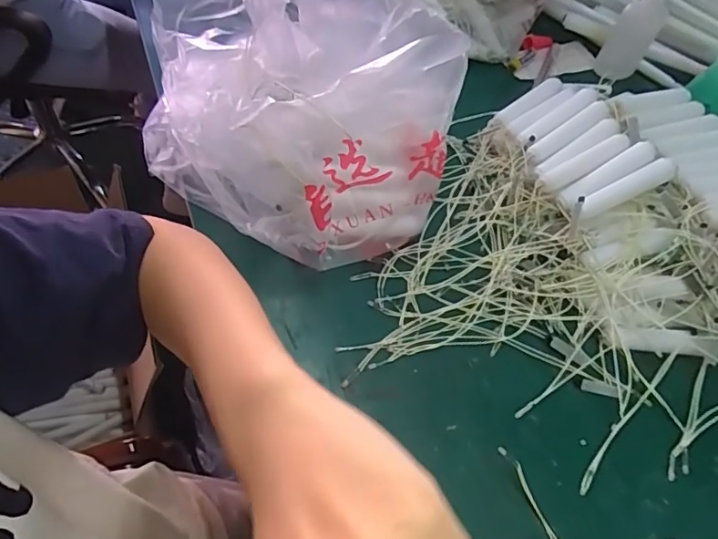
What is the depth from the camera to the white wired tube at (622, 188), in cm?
43.7
